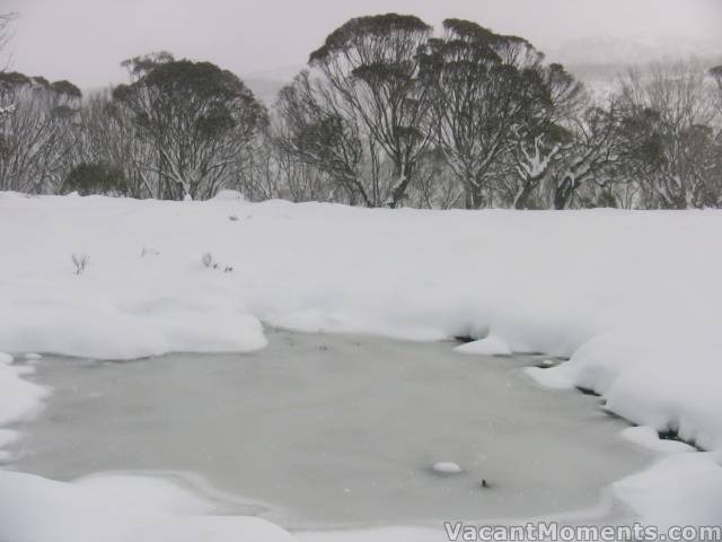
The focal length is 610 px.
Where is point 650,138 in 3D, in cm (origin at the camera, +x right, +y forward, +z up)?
(1044, 2191, 478)

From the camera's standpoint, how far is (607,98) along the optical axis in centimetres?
2303

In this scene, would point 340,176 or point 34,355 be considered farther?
point 340,176

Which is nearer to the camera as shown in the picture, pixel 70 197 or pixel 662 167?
pixel 70 197

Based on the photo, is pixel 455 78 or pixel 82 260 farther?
pixel 455 78

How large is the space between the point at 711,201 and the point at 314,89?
680 inches

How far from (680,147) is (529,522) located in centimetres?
2459

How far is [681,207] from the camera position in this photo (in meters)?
24.6

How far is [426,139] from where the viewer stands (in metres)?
20.6

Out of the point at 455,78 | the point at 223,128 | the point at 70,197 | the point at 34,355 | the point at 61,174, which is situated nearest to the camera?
the point at 34,355

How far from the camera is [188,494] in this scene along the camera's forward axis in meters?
2.96

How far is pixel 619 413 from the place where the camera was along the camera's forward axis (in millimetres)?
4270

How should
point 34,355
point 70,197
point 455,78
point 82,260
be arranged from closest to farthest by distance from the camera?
point 34,355, point 82,260, point 70,197, point 455,78

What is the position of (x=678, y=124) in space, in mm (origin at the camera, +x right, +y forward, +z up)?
(12295, 23500, 5656)

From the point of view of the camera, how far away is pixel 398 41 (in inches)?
762

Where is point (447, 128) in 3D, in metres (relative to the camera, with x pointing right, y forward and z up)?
(2.94, 20.66, 4.86)

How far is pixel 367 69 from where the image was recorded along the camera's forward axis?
764 inches

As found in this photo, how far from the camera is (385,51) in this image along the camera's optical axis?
19.6 m

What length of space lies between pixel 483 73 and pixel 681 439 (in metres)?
17.3

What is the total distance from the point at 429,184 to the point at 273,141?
10.3 m

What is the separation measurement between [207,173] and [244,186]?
857 centimetres

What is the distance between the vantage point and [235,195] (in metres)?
18.0

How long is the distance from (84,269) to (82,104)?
22178mm
